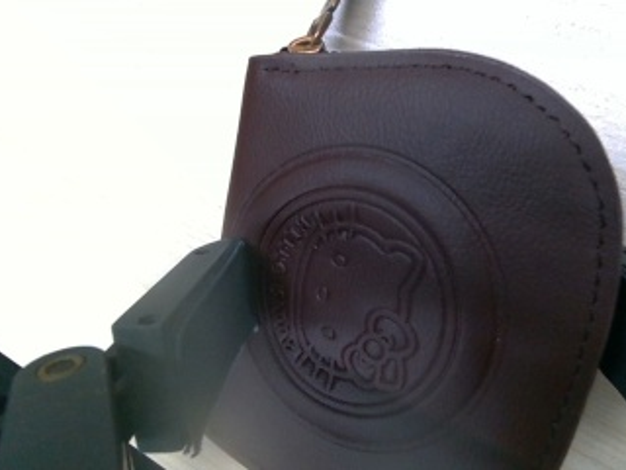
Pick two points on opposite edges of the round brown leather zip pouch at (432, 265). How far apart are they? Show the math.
Actual size ≈ 6.6 cm
Edges: (259, 253), (616, 278)
Apparent size = √((616 − 259)² + (278 − 253)²) = 358 px
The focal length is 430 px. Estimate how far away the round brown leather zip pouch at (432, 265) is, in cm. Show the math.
Distance = focal length × actual size / apparent size = 430 × 6.6 / 358 = 7.9 cm
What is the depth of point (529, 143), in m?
0.076
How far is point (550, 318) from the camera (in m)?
0.079
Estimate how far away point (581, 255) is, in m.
0.076
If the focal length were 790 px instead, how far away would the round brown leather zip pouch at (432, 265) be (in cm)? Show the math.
Distance = focal length × actual size / apparent size = 790 × 6.6 / 358 = 14.6 cm
